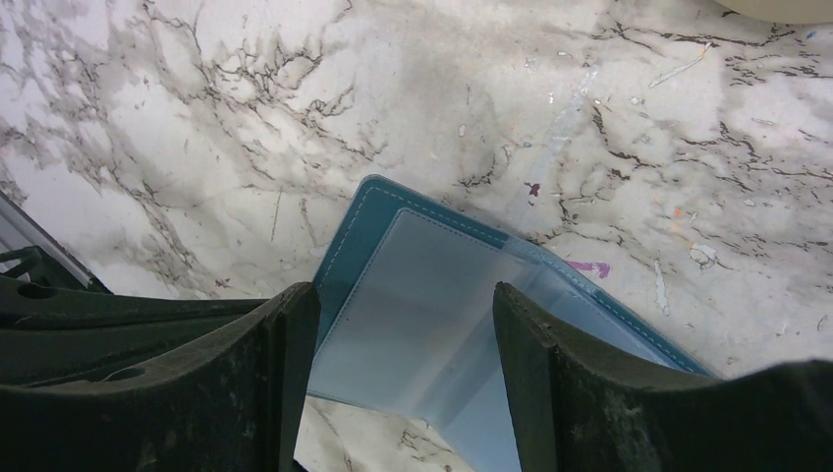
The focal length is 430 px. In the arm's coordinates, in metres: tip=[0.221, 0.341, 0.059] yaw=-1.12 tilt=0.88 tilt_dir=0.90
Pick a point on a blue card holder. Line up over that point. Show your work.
Blue card holder: pixel (417, 261)
Spot straight below the gripper: (411, 289)
Error right in the picture ≈ 0.003 m
Error up in the picture ≈ 0.011 m
Picture right, in the arm's axes = (cos(yaw), sin(yaw)) = (cos(-1.12), sin(-1.12)) = (0.436, -0.900)
Picture up, in the arm's axes = (-sin(yaw), cos(yaw)) = (0.900, 0.436)
Move = error right · picture right + error up · picture up = 0.003 · (0.436, -0.900) + 0.011 · (0.900, 0.436) = (0.011, 0.002) m
Goal = tip + move = (0.221, 0.341) + (0.011, 0.002) = (0.232, 0.343) m
Distance to move = √(0.011² + 0.002²) = 0.011 m
Lined up already (within 0.02 m)? 0.011 < 0.02, so yes
